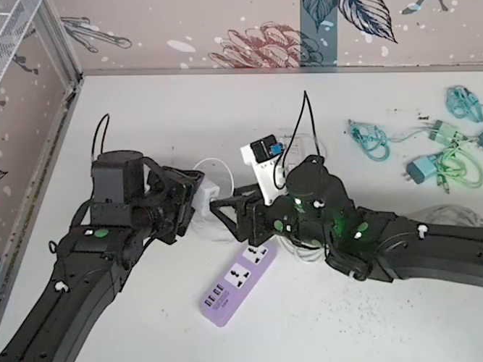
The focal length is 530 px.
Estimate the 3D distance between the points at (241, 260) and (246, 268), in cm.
2.0
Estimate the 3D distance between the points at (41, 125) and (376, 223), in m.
0.862
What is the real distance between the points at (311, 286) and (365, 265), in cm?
28.6
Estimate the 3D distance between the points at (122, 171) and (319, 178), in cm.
24.3
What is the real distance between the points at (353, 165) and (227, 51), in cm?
42.5
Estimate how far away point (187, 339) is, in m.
0.851
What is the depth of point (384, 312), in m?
0.878
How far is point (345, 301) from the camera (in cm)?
89.0
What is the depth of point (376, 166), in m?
1.066
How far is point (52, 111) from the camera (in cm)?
122.9
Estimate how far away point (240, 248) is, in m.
0.936
